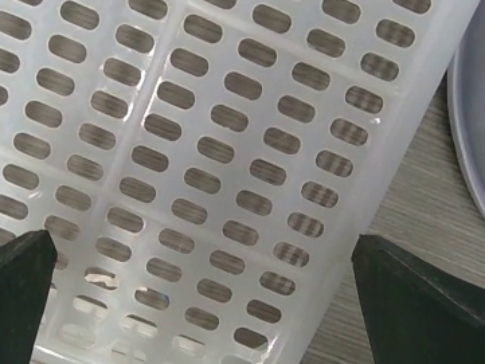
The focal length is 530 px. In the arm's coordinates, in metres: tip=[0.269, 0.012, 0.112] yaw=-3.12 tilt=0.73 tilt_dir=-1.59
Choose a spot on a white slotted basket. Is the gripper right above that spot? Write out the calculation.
White slotted basket: at (169, 61)
Spot straight below the gripper: (201, 243)
Gap right in the picture ≈ -0.008 m
Gap up in the picture ≈ 0.051 m
Picture right, in the arm's axes = (cos(yaw), sin(yaw)) = (cos(-3.12), sin(-3.12)) = (-1.000, -0.022)
Picture up, in the arm's axes = (-sin(yaw), cos(yaw)) = (0.022, -1.000)
Move = gap right × picture right + gap up × picture up = -0.008 × (-1.000, -0.022) + 0.051 × (0.022, -1.000) = (0.009, -0.051) m
Goal = tip + move = (0.269, 0.012) + (0.009, -0.051) = (0.278, -0.039) m
Length of the move = √(0.009² + (-0.051)²) = 0.052 m
Lined up (within 0.02 m)? 0.052 ≥ 0.02, so no
